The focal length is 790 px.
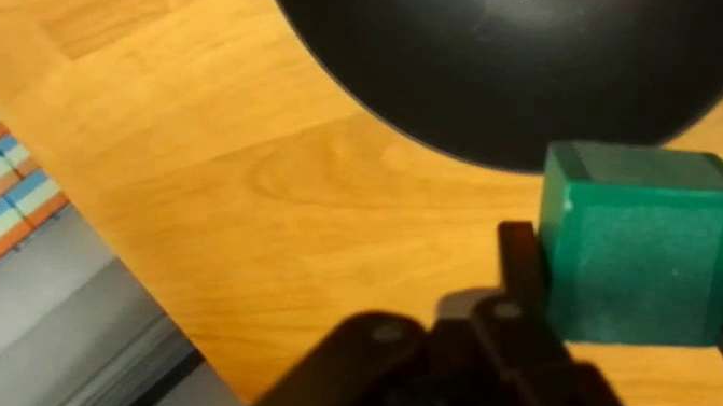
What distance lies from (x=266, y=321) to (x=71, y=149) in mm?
161

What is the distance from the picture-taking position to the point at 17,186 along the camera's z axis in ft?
2.49

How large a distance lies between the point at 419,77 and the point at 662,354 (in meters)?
0.21

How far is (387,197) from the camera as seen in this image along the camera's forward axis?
41.9 centimetres

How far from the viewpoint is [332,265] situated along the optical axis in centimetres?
47.6

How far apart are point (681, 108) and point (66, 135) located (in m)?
0.39

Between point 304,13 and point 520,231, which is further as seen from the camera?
point 304,13

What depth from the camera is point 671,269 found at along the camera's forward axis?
0.14 meters

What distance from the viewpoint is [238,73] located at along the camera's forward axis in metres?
0.41

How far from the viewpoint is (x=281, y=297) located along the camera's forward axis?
520mm

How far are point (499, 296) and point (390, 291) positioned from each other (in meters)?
0.34

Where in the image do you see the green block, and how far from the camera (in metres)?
(644, 255), 0.137 metres

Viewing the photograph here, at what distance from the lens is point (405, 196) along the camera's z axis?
412 mm

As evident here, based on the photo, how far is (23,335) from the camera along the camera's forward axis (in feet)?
2.86

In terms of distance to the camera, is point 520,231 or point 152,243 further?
point 152,243

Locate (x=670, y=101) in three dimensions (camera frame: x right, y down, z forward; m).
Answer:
(0.103, -0.034, 0.253)

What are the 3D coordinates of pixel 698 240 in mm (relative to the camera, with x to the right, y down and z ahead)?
(61, 7, 135)

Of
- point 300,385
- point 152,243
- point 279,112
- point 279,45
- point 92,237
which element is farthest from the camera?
point 92,237

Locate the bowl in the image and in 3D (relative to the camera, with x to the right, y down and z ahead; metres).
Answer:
[494, 82], at (0.051, -0.047, 0.304)
